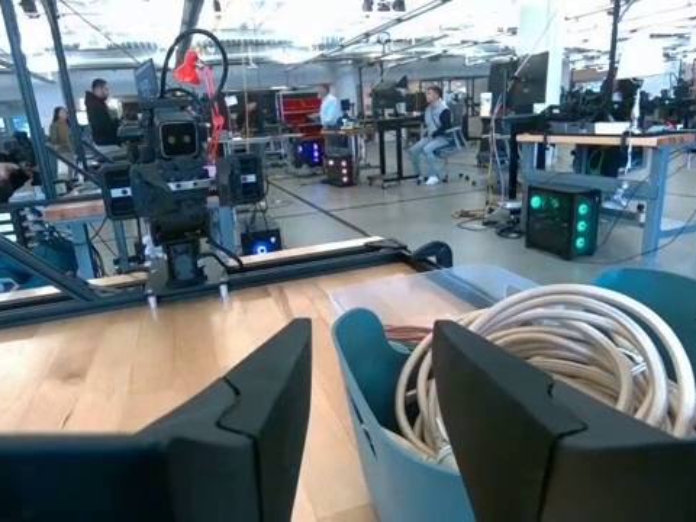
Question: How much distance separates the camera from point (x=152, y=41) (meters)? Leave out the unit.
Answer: 4.421

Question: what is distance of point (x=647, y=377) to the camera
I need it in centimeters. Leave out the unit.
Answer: 25.4

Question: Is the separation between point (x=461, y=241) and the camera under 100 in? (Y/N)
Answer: N

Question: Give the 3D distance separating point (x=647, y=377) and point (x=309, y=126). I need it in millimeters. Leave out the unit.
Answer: 5470

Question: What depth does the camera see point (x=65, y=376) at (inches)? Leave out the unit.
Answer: 20.0

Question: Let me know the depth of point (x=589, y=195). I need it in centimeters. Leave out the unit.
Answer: 328.1

